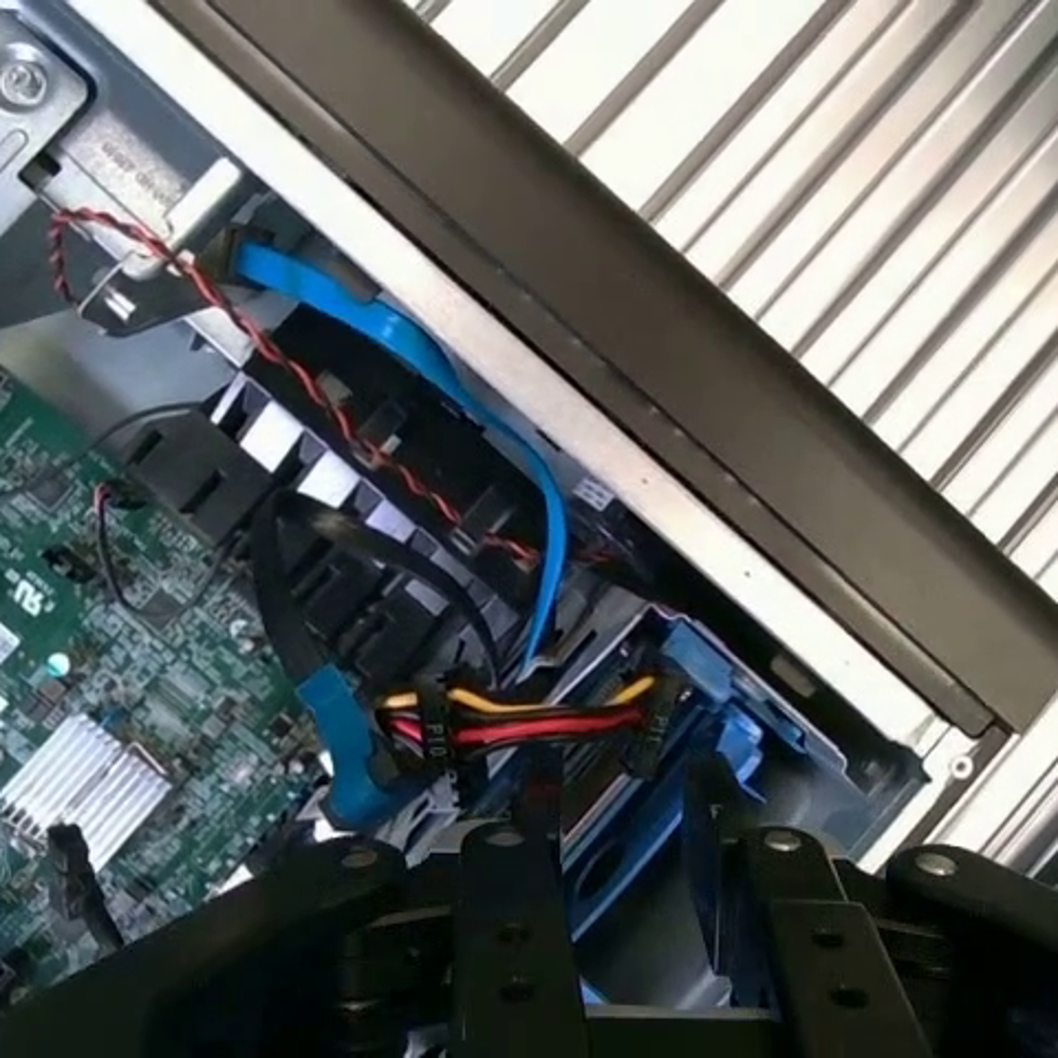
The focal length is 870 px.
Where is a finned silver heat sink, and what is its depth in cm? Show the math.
Position in the image: (78, 783)
Opposite edges: (36, 750), (132, 835)
Size in the image = √((132 − 36)² + (835 − 750)²) = 128 px
Real size ≈ 4.5 cm
Depth = focal length × real size / size in the image = 870 × 4.5 / 128 = 30.6 cm
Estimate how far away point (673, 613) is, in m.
0.193
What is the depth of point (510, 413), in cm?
20.1
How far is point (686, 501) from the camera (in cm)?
17.8
